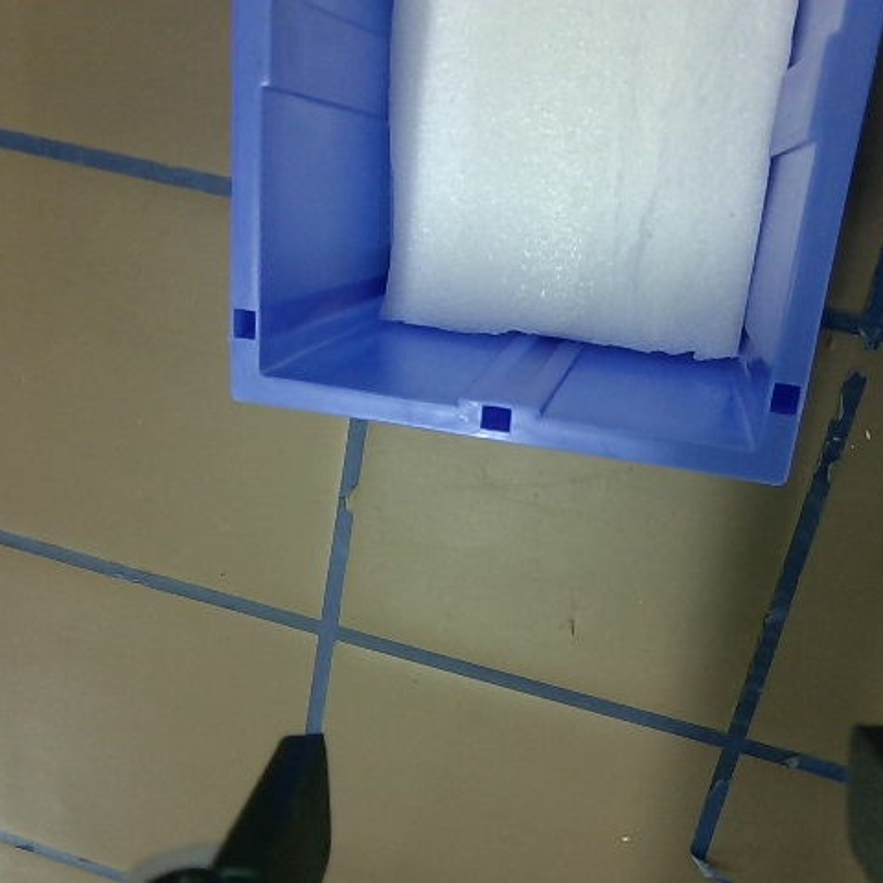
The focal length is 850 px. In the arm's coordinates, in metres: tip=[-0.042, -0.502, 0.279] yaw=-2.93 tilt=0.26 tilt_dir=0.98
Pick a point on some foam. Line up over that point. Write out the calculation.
Foam: pixel (580, 142)
Where the gripper would land: (644, 401)
Gap right in the picture: about -0.030 m
Gap up in the picture: about 0.122 m
Picture right, in the arm's axes = (cos(yaw), sin(yaw)) = (cos(-2.93), sin(-2.93)) = (-0.978, -0.210)
Picture up, in the arm's axes = (-sin(yaw), cos(yaw)) = (0.210, -0.978)
Move = gap right * picture right + gap up * picture up = -0.030 * (-0.978, -0.210) + 0.122 * (0.210, -0.978) = (0.055, -0.113) m
Goal = tip + move = (-0.042, -0.502) + (0.055, -0.113) = (0.013, -0.615) m
Length of the move = sqrt(0.055^2 + (-0.113)^2) = 0.126 m
Already lined up (within 0.02 m)? 0.126 >= 0.02, so no
